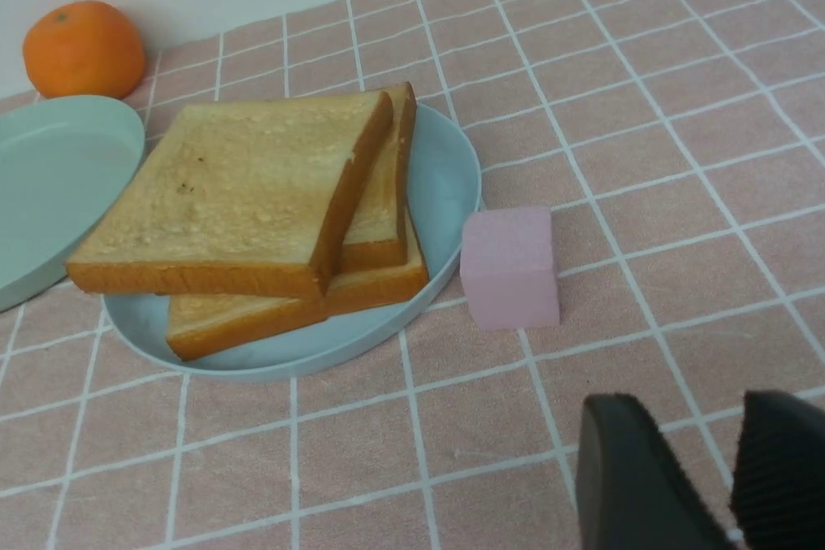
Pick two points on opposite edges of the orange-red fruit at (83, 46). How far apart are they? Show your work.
Physical size ≈ 6.4 cm
Opposite edges: (83, 93), (84, 0)
Size in pixels = √((84 − 83)² + (93 − 0)²) = 93 px
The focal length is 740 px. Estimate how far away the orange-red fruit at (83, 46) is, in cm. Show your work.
Distance = focal length × physical size ÷ size in pixels = 740 × 6.4 ÷ 93 = 50.9 cm
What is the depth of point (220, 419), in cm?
30.1
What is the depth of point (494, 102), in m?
0.407
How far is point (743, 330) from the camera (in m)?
0.270
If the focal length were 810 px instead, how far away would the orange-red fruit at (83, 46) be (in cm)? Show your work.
Distance = focal length × physical size ÷ size in pixels = 810 × 6.4 ÷ 93 = 55.7 cm
